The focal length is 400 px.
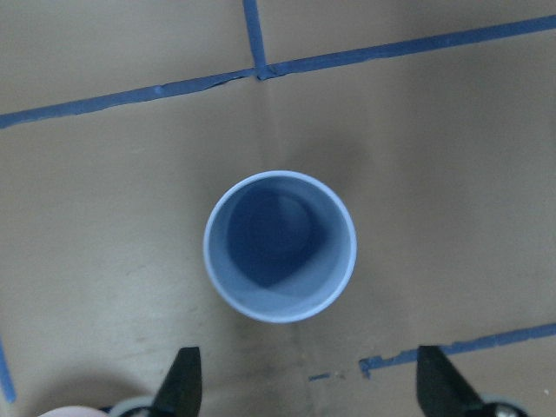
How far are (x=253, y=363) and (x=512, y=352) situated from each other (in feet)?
0.69

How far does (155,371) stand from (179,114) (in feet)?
0.67

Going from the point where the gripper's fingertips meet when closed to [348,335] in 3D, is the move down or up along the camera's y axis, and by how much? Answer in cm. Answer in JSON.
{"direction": "down", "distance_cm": 4.4}

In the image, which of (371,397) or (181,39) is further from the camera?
(371,397)

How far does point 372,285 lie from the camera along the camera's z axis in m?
0.32

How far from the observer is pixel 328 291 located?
21.5cm

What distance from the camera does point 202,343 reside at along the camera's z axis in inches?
12.58

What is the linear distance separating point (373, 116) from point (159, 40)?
0.564ft

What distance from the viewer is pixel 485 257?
1.046ft

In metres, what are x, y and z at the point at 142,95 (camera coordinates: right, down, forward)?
(-0.105, -0.085, 0.303)

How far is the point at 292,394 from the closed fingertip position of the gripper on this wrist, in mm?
188

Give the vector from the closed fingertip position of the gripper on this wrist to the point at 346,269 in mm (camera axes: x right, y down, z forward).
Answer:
(22, -26, 48)

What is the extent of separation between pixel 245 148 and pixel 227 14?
3.94 inches

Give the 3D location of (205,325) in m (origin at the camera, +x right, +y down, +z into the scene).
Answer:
(-0.061, 0.093, 0.319)

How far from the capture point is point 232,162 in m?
0.31

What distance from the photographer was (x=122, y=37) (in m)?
0.30

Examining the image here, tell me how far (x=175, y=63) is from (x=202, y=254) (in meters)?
0.15

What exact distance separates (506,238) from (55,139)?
0.36m

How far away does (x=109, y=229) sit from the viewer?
311mm

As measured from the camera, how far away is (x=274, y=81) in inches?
12.01

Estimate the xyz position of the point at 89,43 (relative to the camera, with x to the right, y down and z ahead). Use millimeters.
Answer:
(-144, -123, 300)

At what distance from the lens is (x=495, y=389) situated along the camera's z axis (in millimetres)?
327

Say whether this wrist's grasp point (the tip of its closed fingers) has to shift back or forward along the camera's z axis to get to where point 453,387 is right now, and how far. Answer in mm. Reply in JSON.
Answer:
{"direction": "back", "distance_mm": 43}
